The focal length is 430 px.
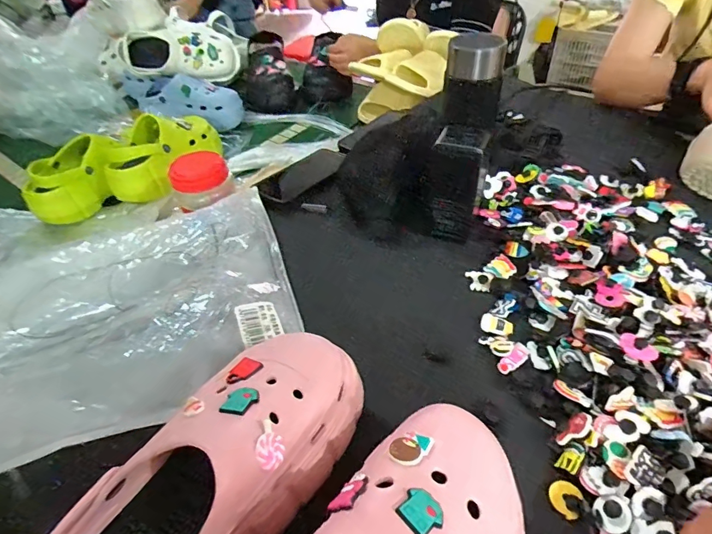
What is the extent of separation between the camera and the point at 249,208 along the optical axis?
552mm

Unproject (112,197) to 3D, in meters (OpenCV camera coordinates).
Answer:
(-0.422, -0.121, 0.747)

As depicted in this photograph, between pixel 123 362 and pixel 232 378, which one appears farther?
pixel 123 362

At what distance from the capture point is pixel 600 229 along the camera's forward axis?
497 millimetres

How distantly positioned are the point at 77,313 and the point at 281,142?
0.591 metres

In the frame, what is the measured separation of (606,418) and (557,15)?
89.76 inches

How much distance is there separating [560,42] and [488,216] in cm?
218.2

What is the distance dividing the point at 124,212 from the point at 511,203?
0.606 m

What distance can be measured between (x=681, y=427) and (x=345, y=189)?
0.436 m

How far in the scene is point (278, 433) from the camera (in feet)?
0.890

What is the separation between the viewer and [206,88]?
36.65 inches

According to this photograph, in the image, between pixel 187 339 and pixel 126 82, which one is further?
pixel 126 82

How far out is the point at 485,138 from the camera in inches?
19.13

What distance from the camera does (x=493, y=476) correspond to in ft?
0.882

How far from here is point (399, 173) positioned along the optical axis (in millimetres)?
571

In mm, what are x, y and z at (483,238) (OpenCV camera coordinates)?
(155, -35, 524)

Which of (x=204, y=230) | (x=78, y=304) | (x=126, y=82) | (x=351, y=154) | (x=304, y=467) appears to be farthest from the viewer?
(x=126, y=82)

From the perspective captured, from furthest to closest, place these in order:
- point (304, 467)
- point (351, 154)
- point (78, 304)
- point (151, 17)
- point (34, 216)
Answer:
point (151, 17) → point (34, 216) → point (351, 154) → point (78, 304) → point (304, 467)

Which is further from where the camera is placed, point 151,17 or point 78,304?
point 151,17

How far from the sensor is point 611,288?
0.447 metres

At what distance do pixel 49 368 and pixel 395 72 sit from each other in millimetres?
813

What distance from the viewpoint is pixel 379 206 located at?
0.567 metres

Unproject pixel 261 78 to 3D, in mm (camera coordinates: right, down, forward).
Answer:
(-225, -450, 1029)
